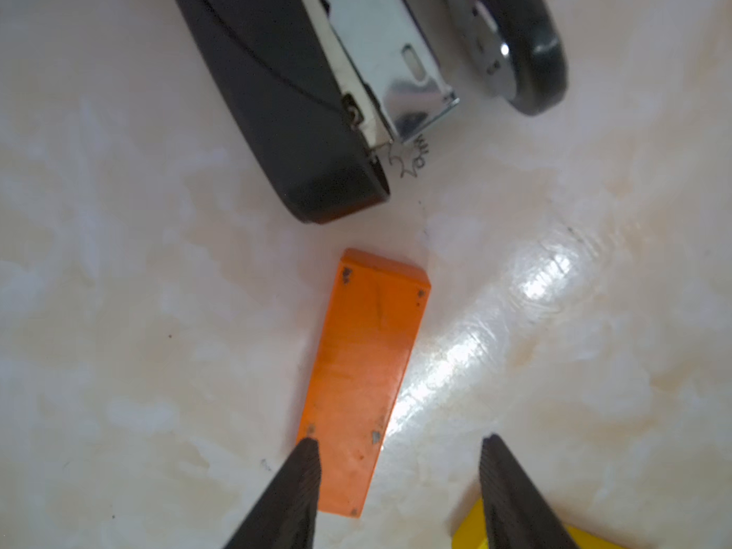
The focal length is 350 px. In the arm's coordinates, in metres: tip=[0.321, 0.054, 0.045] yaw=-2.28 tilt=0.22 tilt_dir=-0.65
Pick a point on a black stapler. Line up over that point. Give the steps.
Black stapler: pixel (286, 83)
Where the gripper would land: (396, 406)
Gap right in the image ~ -0.025 m
Gap up in the image ~ 0.088 m
Image right, in the arm's axes = (cos(yaw), sin(yaw)) = (cos(-2.28), sin(-2.28)) = (-0.651, -0.759)
Image up, in the arm's axes = (-sin(yaw), cos(yaw)) = (0.759, -0.651)
Move = gap right * image right + gap up * image up = -0.025 * (-0.651, -0.759) + 0.088 * (0.759, -0.651) = (0.083, -0.038) m
Target = tip + move = (0.321, 0.054) + (0.083, -0.038) = (0.404, 0.016) m
Distance to move = sqrt(0.083**2 + (-0.038)**2) = 0.091 m
Lined up already (within 0.02 m)? 0.091 >= 0.02, so no
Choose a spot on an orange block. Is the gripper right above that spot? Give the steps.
Orange block: pixel (369, 372)
Where the gripper would land: (396, 406)
Gap right in the image ~ -0.009 m
Gap up in the image ~ 0.012 m
Image right, in the arm's axes = (cos(yaw), sin(yaw)) = (cos(-2.28), sin(-2.28)) = (-0.651, -0.759)
Image up, in the arm's axes = (-sin(yaw), cos(yaw)) = (0.759, -0.651)
Move = gap right * image right + gap up * image up = -0.009 * (-0.651, -0.759) + 0.012 * (0.759, -0.651) = (0.015, -0.001) m
Target = tip + move = (0.321, 0.054) + (0.015, -0.001) = (0.336, 0.053) m
Distance to move = sqrt(0.015**2 + (-0.001)**2) = 0.015 m
Lined up (within 0.02 m)? 0.015 < 0.02, so yes
